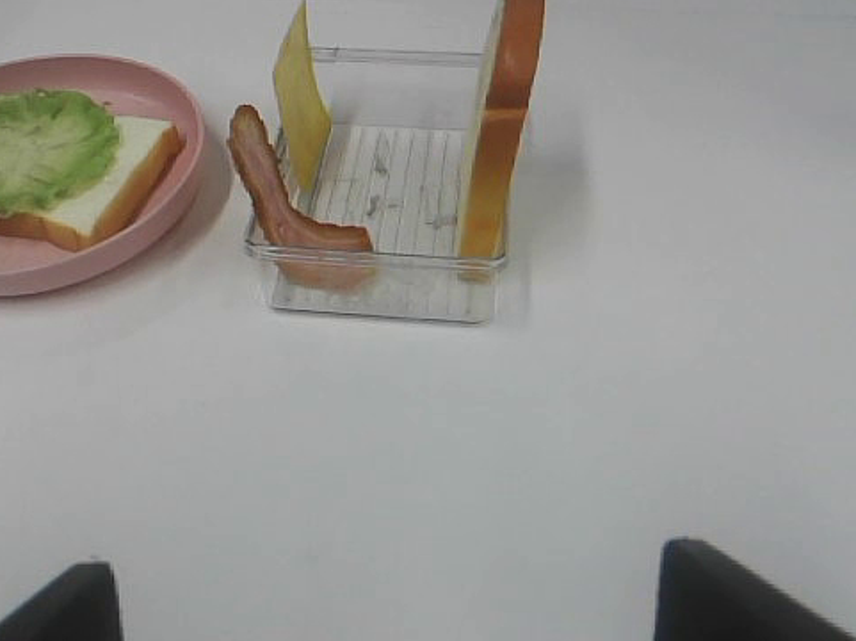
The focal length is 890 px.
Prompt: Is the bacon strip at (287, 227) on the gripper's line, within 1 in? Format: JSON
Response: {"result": false}

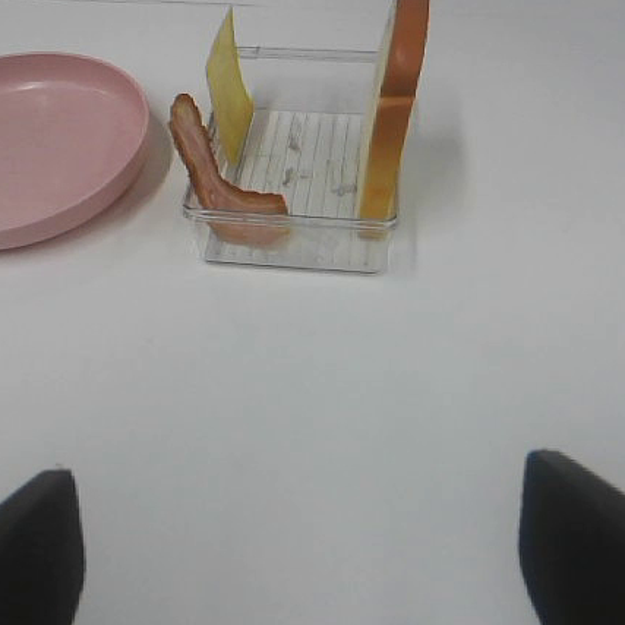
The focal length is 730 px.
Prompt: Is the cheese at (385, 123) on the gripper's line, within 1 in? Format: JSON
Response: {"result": false}

